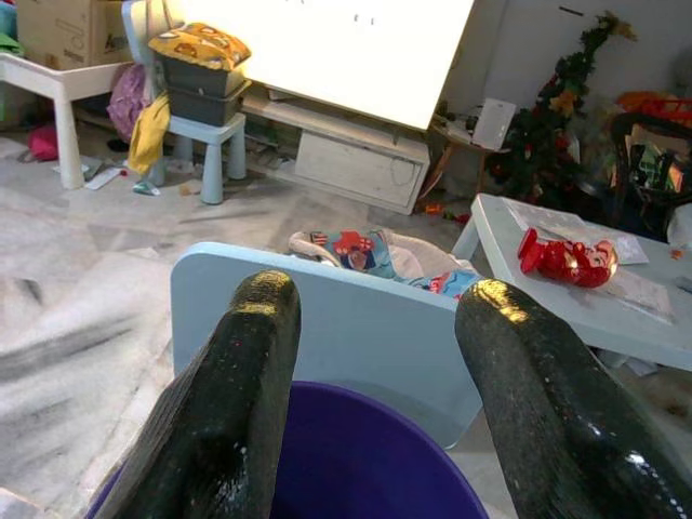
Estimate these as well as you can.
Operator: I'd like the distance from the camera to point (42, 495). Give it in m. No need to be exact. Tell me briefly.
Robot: In camera coordinates, point (42, 495) has a depth of 0.76 m.
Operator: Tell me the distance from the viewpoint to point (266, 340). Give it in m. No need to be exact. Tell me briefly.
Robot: Point (266, 340) sits 0.07 m from the camera.
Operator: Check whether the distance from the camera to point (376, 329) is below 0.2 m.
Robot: no
